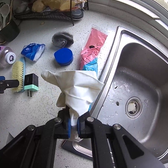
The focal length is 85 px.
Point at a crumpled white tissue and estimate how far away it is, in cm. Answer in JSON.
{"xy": [78, 88], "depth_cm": 9.4}
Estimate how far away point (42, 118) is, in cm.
17.5
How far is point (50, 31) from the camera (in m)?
0.256
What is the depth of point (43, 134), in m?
0.058
